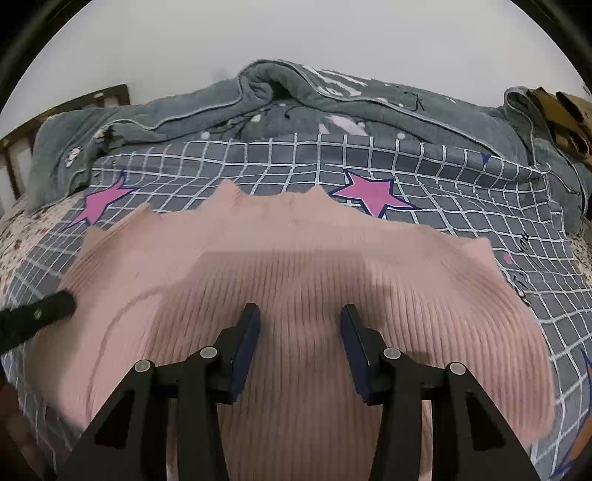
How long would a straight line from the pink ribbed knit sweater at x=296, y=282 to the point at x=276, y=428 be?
8.1 cm

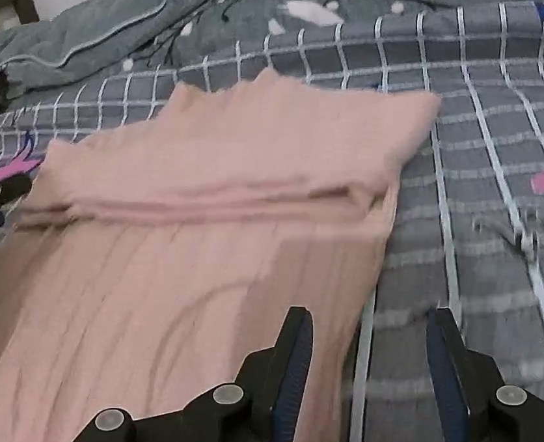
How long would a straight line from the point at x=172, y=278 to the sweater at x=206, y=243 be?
3.3 cm

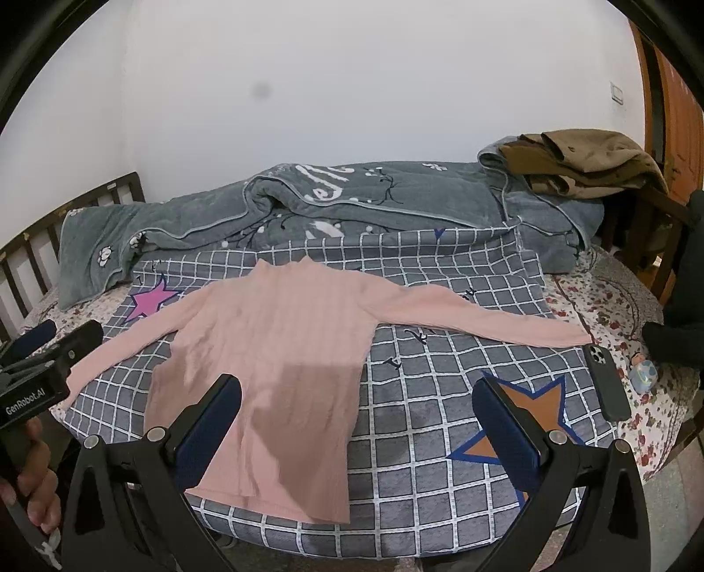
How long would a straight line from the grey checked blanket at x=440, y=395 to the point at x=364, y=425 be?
9.8 cm

